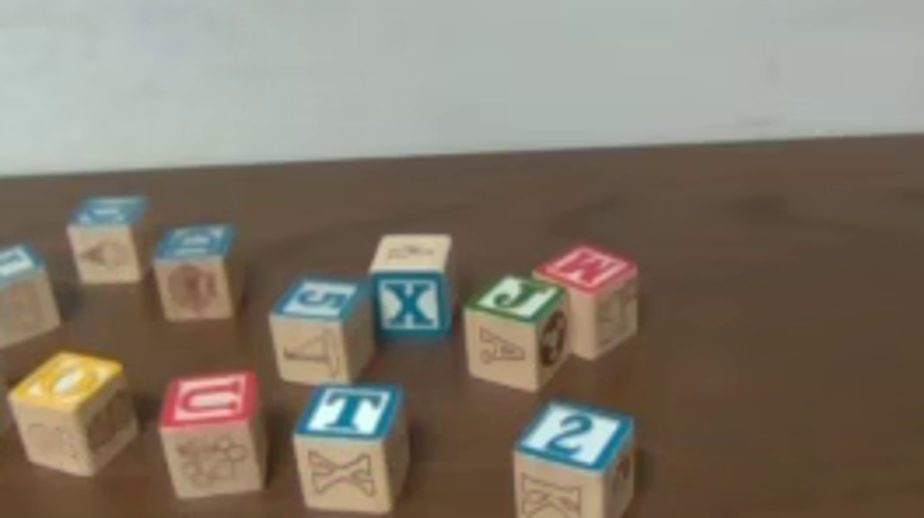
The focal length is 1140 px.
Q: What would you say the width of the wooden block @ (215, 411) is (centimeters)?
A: 3.2 cm.
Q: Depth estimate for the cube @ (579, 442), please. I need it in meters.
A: 0.346 m.
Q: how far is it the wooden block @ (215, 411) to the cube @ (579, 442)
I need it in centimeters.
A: 12.1 cm.
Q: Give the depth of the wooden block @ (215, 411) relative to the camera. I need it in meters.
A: 0.377 m.
